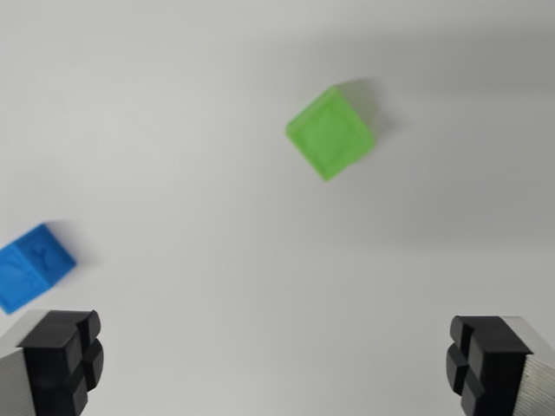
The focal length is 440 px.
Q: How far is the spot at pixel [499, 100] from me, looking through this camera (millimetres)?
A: The camera is 392 millimetres from the spot at pixel [499, 100].
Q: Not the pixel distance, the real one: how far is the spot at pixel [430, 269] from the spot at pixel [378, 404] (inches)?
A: Estimated: 6.6 inches.
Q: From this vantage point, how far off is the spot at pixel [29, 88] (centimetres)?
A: Roughly 39.9 centimetres.
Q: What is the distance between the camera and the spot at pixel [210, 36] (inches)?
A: Its depth is about 15.1 inches.
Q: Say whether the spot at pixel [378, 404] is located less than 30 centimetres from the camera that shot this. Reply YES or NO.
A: NO
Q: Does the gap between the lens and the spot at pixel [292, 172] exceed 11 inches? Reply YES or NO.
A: YES
